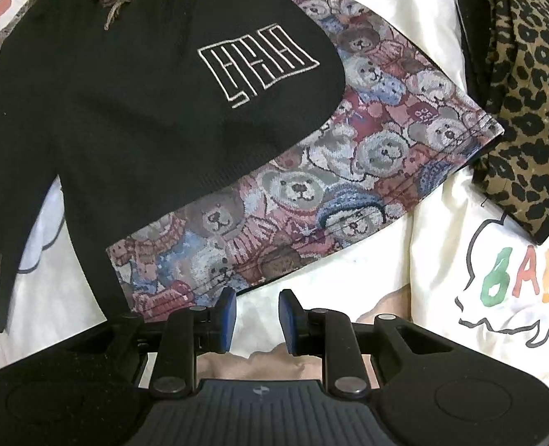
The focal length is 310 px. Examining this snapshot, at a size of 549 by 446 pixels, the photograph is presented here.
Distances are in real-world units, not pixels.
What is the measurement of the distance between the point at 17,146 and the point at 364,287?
37.3 cm

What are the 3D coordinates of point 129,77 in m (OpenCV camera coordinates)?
(-0.140, -0.141, 0.249)

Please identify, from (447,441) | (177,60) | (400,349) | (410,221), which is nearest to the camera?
(447,441)

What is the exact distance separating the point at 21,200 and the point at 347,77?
33.0 cm

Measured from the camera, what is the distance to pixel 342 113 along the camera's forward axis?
223 millimetres

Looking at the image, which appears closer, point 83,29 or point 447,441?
point 447,441

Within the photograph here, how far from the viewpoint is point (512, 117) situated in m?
0.19

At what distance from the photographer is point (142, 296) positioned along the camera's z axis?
20.5 cm

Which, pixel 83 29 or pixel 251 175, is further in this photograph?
pixel 83 29

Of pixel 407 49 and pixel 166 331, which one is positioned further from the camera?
pixel 407 49

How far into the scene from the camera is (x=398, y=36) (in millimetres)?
231

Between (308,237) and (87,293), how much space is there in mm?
180

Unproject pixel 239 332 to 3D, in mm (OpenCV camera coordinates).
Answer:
(-23, 75, 198)

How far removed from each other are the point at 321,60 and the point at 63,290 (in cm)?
29.8

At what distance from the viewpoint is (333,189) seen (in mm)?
212

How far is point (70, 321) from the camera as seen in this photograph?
0.20 m

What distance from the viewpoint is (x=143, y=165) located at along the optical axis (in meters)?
0.23

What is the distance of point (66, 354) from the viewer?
2.35 inches

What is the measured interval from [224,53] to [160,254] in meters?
0.19

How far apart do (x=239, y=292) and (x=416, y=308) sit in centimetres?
12.1

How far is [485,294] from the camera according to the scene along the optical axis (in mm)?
186

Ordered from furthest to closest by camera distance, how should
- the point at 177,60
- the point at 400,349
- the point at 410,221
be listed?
the point at 177,60, the point at 410,221, the point at 400,349

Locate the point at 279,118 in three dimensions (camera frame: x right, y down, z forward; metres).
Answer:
(0.004, -0.081, 0.228)
